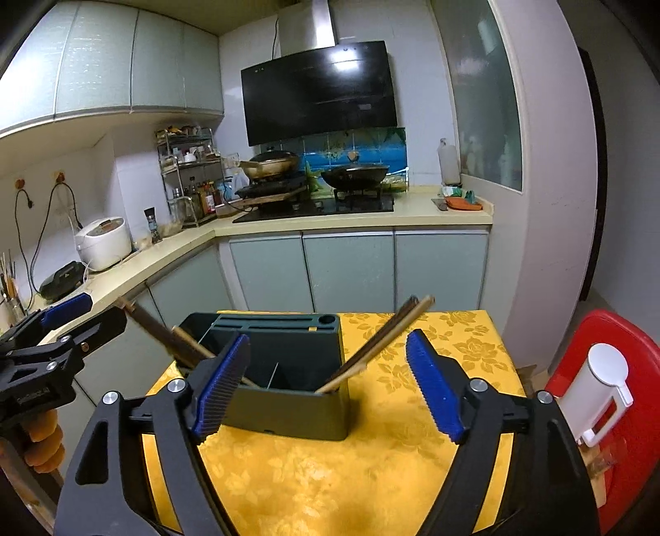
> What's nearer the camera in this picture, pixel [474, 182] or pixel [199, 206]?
Pixel [474, 182].
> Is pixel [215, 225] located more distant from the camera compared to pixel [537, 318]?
Yes.
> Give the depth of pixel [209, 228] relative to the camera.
1.123 m.
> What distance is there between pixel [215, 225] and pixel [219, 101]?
0.905 m.
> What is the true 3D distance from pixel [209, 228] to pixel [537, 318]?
1.416 m.
